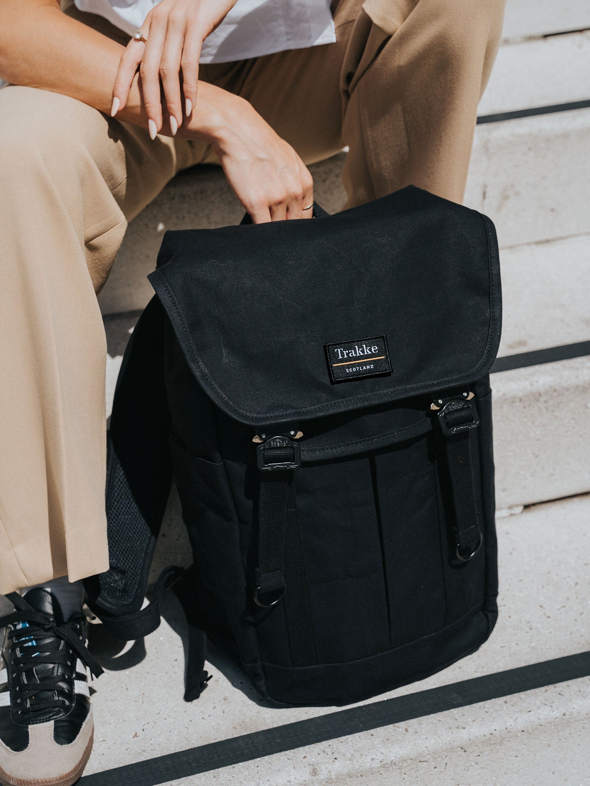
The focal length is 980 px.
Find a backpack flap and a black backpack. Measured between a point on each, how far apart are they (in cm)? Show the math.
Backpack flap: pixel (335, 306), depth ≈ 83.4 cm
Black backpack: pixel (316, 445), depth ≈ 84.3 cm
Difference across the image ≈ 12.1 cm
Depth difference = 84.3 - 83.4 = 0.9 cm
Straight-line distance = sqrt(difference across the image^2 + depth difference^2) = sqrt(12.1^2 + 0.9^2) = 12.1 cm
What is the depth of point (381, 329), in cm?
84.0
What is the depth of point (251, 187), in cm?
91.2
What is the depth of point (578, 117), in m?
1.197
